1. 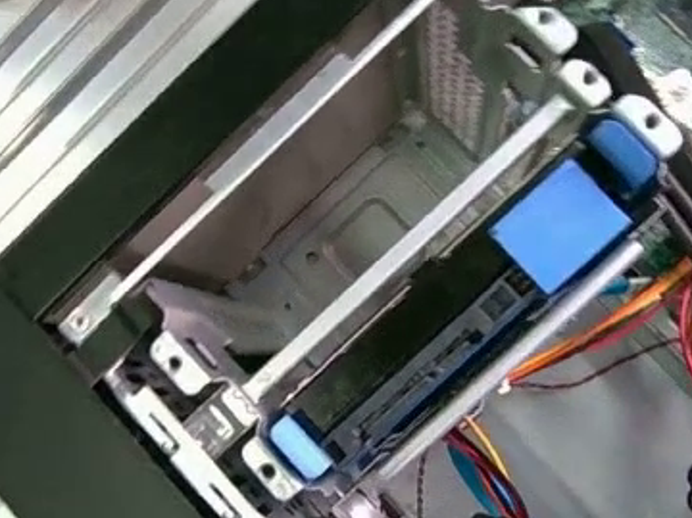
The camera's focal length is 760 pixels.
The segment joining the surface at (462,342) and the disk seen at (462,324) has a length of 0.004 m.
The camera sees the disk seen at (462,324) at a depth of 0.188 m.
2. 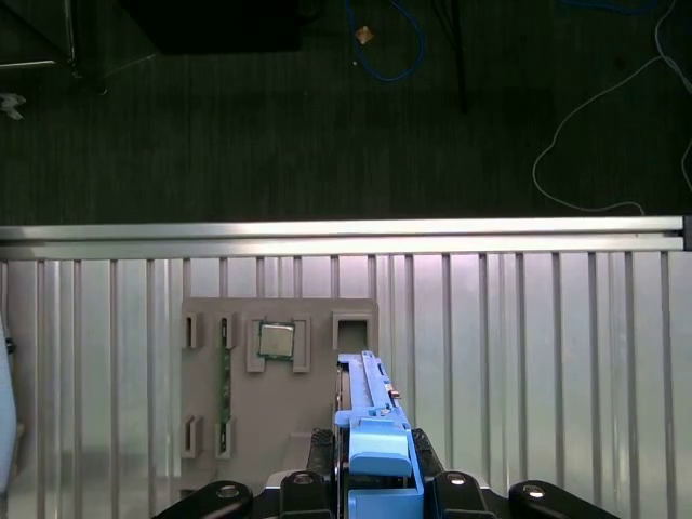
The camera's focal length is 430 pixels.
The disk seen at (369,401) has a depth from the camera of 0.163 m.
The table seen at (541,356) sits 0.459 m from the camera.
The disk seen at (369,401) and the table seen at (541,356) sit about 0.362 m from each other.
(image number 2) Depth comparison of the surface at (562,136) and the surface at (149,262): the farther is the surface at (562,136).
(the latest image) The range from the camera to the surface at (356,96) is 1.300 m.
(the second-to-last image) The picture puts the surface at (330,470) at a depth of 0.188 m.
